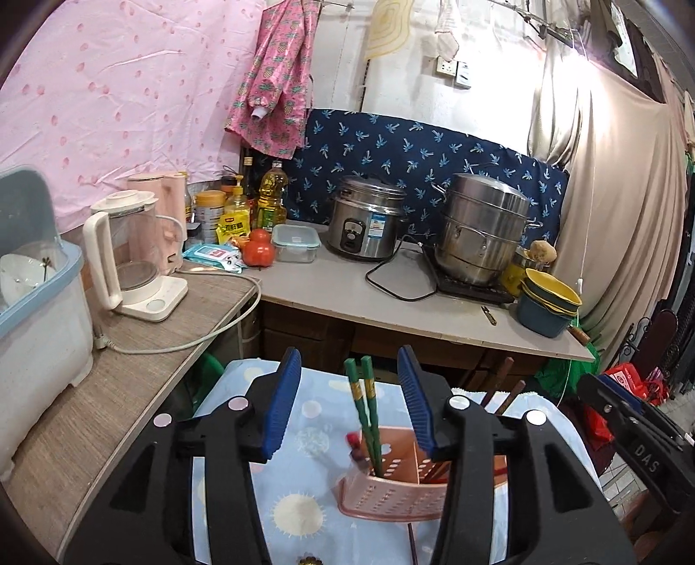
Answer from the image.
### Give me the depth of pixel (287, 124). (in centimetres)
88.7 cm

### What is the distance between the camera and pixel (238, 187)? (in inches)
29.1 in

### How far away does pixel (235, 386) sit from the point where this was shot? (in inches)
15.6 in

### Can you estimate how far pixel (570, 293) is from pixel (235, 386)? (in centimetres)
98.9 cm

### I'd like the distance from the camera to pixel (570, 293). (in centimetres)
67.1 cm

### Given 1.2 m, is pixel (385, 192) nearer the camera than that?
yes

